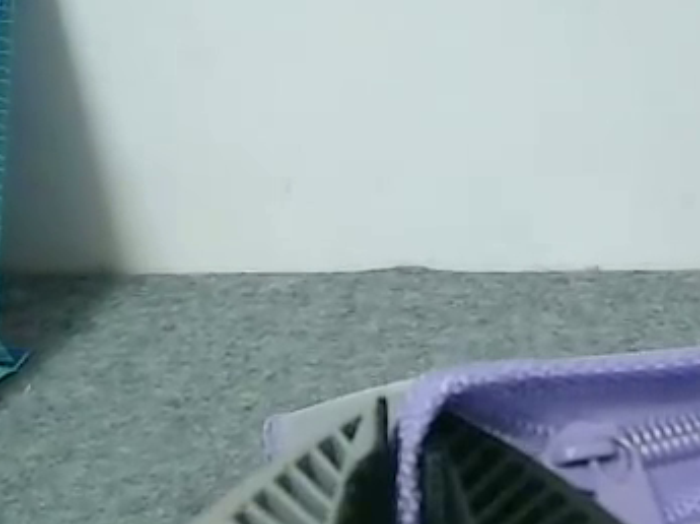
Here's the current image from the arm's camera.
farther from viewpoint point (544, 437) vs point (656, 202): point (656, 202)
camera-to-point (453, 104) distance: 465 mm
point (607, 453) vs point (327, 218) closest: point (607, 453)
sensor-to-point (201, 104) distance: 487 mm
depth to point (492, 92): 459 mm
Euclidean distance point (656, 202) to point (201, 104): 244 mm
